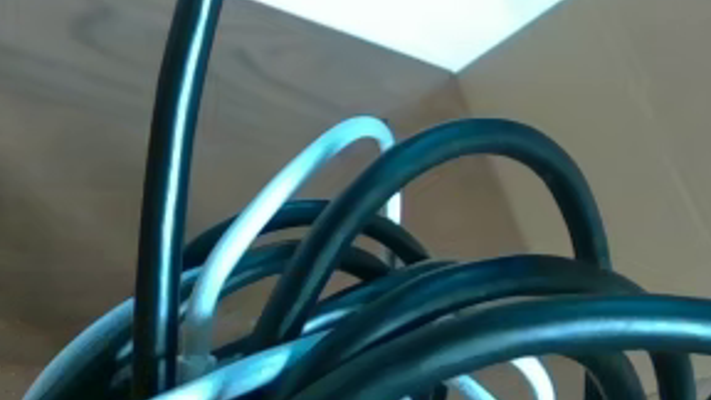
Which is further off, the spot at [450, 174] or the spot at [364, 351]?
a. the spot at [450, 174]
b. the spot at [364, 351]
a
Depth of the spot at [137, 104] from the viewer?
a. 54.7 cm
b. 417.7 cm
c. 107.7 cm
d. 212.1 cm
a
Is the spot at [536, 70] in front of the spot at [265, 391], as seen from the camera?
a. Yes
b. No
b
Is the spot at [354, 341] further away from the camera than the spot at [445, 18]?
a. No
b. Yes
a
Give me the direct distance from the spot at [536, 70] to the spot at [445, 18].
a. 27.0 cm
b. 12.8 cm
b
